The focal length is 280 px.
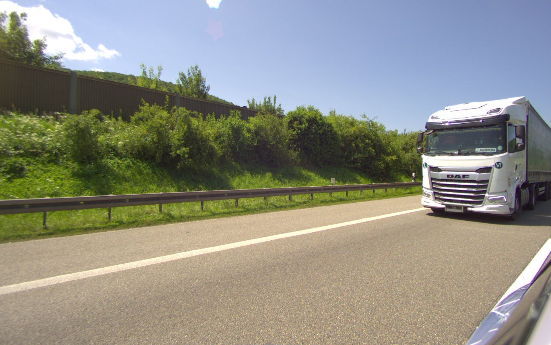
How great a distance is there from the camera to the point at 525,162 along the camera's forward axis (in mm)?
9555

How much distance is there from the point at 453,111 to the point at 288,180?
867 cm

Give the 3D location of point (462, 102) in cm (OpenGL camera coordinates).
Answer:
(629, 212, -939)

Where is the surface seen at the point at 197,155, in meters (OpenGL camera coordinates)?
(-3.27, 0.59, -12.56)

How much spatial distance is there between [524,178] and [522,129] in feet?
5.24

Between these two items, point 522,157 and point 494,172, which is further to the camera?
point 522,157

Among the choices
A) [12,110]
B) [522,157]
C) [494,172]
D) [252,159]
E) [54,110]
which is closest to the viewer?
[494,172]

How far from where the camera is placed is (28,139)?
981 cm

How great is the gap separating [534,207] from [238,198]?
39.5 ft

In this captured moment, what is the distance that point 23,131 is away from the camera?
10308 mm

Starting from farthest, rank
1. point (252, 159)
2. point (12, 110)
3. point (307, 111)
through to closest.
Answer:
point (307, 111)
point (252, 159)
point (12, 110)

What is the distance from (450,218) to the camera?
8.74m

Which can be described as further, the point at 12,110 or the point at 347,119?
the point at 347,119

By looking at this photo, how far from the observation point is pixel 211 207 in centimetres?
954

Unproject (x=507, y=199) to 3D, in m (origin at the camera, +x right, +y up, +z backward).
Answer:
(6.80, -0.83, -8.22)

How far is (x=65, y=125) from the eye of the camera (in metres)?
9.76

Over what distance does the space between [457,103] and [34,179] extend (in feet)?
45.7

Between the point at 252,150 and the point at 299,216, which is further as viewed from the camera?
the point at 252,150

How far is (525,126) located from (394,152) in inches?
503

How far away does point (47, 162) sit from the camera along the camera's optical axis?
32.4 ft

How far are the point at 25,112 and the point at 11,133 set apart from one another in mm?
2541

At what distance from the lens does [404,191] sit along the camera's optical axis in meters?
17.7

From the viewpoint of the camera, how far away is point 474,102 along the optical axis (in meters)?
9.11
